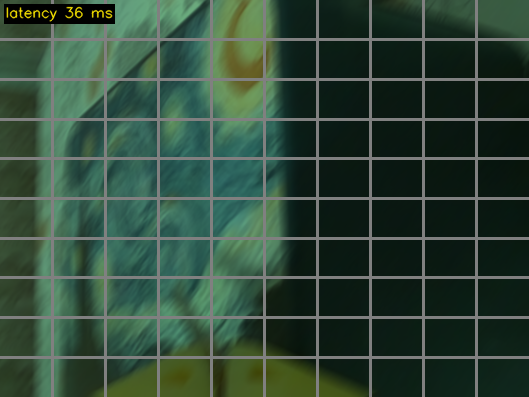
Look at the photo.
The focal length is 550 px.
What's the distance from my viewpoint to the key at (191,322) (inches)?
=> It's 4.6 inches away.
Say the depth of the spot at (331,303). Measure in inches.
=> I'd say 3.7 inches.
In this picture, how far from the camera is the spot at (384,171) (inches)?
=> The camera is 4.1 inches from the spot at (384,171).
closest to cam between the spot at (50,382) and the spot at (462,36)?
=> The spot at (462,36) is closest.
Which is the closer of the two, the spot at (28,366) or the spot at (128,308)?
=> That would be the spot at (128,308).
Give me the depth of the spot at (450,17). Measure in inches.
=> Looks like 6.3 inches.
